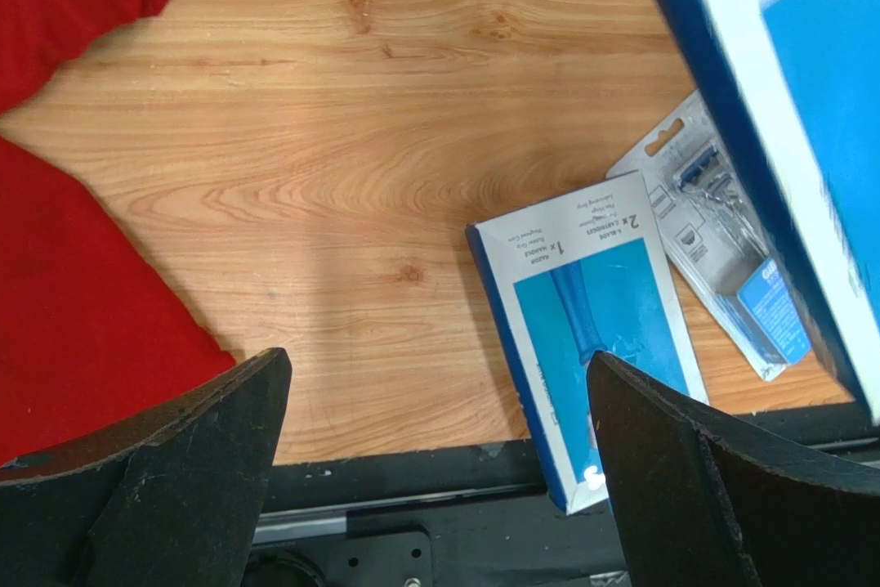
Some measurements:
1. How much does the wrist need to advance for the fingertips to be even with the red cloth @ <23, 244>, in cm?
Around 12.3 centimeters forward.
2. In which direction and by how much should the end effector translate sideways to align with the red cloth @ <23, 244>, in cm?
About 22.9 centimeters to the left, I think.
